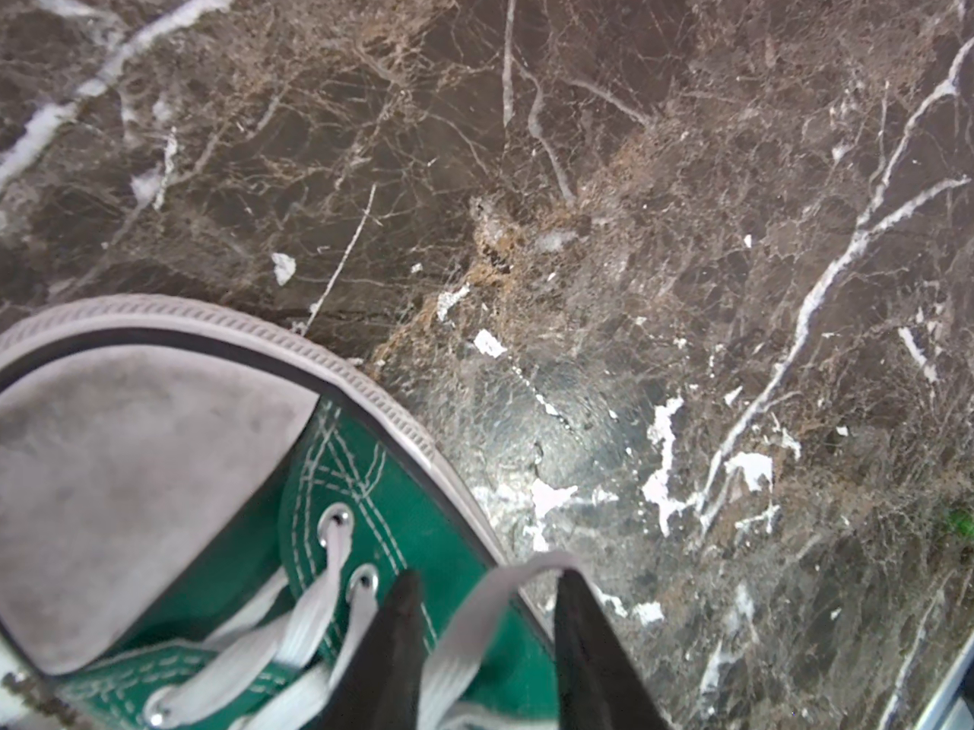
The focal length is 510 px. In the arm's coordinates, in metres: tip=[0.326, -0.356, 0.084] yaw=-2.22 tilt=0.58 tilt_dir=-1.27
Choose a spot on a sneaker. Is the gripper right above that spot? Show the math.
Sneaker: pixel (407, 508)
Going straight down, the gripper lands at: (419, 512)
Gap right in the image ≈ -0.003 m
Gap up in the image ≈ 0.001 m
Image right, in the arm's axes = (cos(yaw), sin(yaw)) = (cos(-2.22), sin(-2.22)) = (-0.605, -0.797)
Image up, in the arm's axes = (-sin(yaw), cos(yaw)) = (0.797, -0.605)
Move = gap right × image right + gap up × image up = -0.003 × (-0.605, -0.797) + 0.001 × (0.797, -0.605) = (0.003, 0.002) m
New position = tip + move = (0.326, -0.356) + (0.003, 0.002) = (0.329, -0.354) m
Distance to move = √(0.003² + 0.002²) = 0.004 m
Lined up (within 0.02 m)? 0.004 < 0.02, so yes
